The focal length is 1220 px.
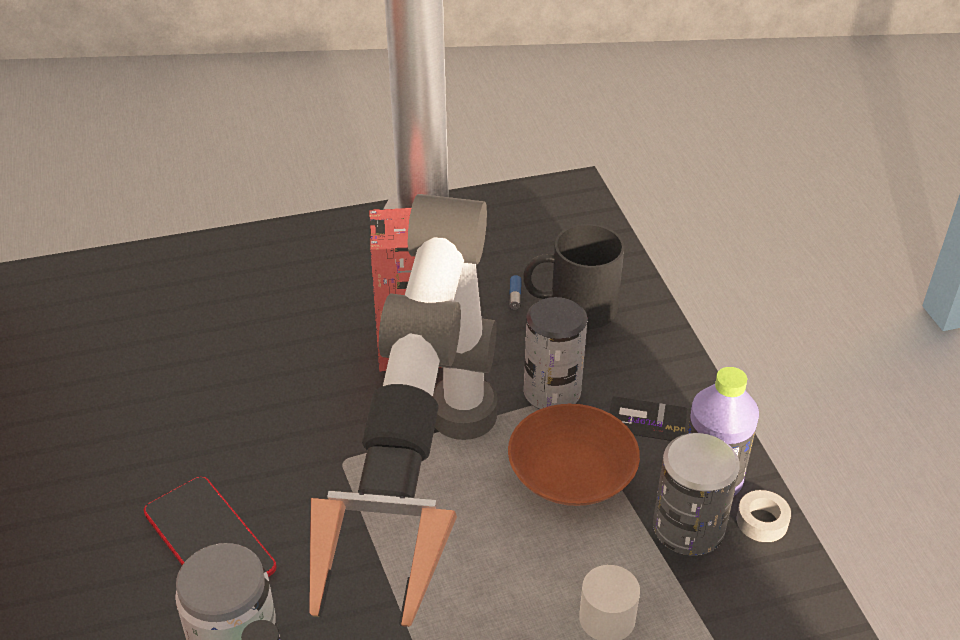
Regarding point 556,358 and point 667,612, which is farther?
point 556,358

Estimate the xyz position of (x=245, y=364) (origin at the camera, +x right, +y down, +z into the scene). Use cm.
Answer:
(-27.7, 5.2, 143.5)

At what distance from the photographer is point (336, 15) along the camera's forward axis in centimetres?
348.4

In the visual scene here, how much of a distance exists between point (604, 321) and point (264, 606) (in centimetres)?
58.8

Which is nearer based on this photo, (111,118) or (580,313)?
(580,313)

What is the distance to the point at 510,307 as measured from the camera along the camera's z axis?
59.27 inches

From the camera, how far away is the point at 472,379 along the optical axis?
51.39 inches

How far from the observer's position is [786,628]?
1.172 meters

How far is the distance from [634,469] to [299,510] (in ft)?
1.161

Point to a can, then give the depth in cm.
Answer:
(695, 493), 116.6 cm

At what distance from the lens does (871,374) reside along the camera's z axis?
2.580m

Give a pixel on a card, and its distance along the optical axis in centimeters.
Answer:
[650,418], 137.3 centimeters

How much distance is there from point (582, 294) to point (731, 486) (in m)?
0.354

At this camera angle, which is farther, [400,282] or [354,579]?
[400,282]

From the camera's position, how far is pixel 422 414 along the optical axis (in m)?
1.008

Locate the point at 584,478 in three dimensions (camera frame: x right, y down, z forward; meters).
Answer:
(0.112, 0.170, 1.303)

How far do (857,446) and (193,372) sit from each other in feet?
4.904

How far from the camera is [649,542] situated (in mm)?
1246

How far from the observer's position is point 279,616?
1180 millimetres
